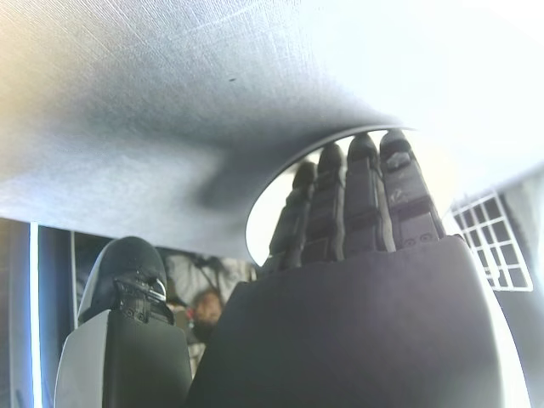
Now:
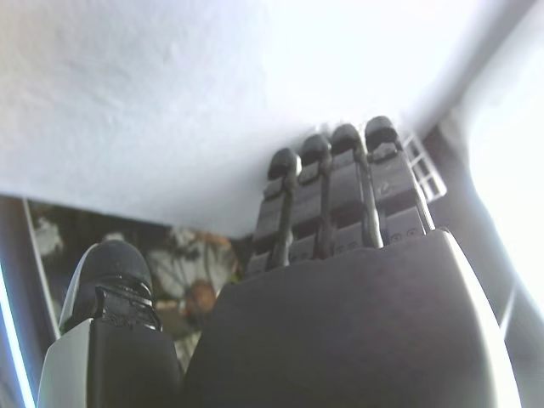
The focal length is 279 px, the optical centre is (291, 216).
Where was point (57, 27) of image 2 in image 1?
[185, 108]
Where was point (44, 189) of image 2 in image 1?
[108, 228]
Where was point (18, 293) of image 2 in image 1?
[50, 300]
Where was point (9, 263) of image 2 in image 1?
[49, 268]
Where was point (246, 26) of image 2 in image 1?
[378, 117]
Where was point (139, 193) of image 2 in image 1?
[197, 234]
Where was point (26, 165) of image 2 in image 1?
[100, 211]
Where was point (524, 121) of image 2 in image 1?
out of view
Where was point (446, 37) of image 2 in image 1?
out of view
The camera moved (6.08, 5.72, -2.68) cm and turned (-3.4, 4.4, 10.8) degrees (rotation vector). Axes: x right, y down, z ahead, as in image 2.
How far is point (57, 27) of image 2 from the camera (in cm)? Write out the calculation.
Match in image 1: (185, 108)
Lens distortion: too large to triangulate
Estimated depth ≈ 14.8 cm
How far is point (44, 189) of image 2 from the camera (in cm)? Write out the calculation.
Match in image 1: (108, 228)
Lens distortion: small
With the camera's turn undone = (108, 228) rotated by (3.4, -4.4, -10.8) degrees = (81, 250)
Disparity in y = 250 − 189 = 61 px
Pixels from centre = 250 − 216 = 34 px
Depth = (focal length × move down − pixels from centre × move ahead) ÷ disparity = (279 × 5.72 − 34 × (-2.68)) ÷ 61 = (1595.88 − (-91.12)) ÷ 61 = 1687 ÷ 61 = 27.7 cm
